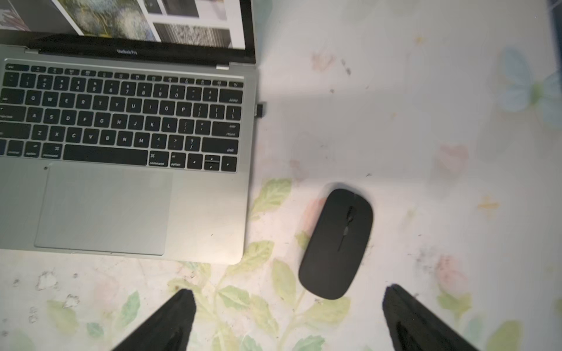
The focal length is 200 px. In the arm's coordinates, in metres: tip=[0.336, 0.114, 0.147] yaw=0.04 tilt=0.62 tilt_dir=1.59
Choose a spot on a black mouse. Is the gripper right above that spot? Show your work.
Black mouse: at (336, 243)
Going straight down, the gripper lands at: (283, 247)
Offset right in the picture ≈ 0.056 m
Offset up in the picture ≈ 0.008 m
Picture right, in the arm's axes = (cos(yaw), sin(yaw)) = (cos(0.04), sin(0.04)) = (0.999, 0.040)
Picture up, in the arm's axes = (-sin(yaw), cos(yaw)) = (-0.040, 0.999)
Move = offset right × picture right + offset up × picture up = 0.056 × (0.999, 0.040) + 0.008 × (-0.040, 0.999) = (0.056, 0.010) m
Target = tip + move = (0.336, 0.114) + (0.056, 0.010) = (0.392, 0.124) m
Distance to move = √(0.056² + 0.010²) = 0.057 m
Lined up (within 0.02 m)? 0.057 ≥ 0.02, so no
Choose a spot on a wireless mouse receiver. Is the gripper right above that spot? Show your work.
Wireless mouse receiver: at (260, 110)
Going straight down, the gripper lands at: (283, 247)
Offset right in the picture ≈ -0.028 m
Offset up in the picture ≈ 0.151 m
Picture right, in the arm's axes = (cos(yaw), sin(yaw)) = (cos(0.04), sin(0.04)) = (0.999, 0.040)
Picture up, in the arm's axes = (-sin(yaw), cos(yaw)) = (-0.040, 0.999)
Move = offset right × picture right + offset up × picture up = -0.028 × (0.999, 0.040) + 0.151 × (-0.040, 0.999) = (-0.034, 0.150) m
Target = tip + move = (0.336, 0.114) + (-0.034, 0.150) = (0.302, 0.264) m
Distance to move = √((-0.034)² + 0.150²) = 0.154 m
Lined up (within 0.02 m)? 0.154 ≥ 0.02, so no
